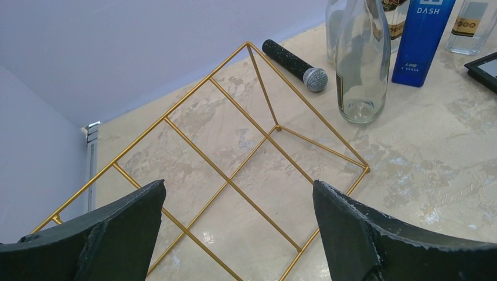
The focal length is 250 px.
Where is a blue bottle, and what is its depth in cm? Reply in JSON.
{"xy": [428, 13], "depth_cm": 39.7}
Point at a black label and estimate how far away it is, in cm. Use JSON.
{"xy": [339, 77], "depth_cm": 42.6}
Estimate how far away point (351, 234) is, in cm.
9.1
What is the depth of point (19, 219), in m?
0.433
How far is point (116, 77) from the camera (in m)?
0.657
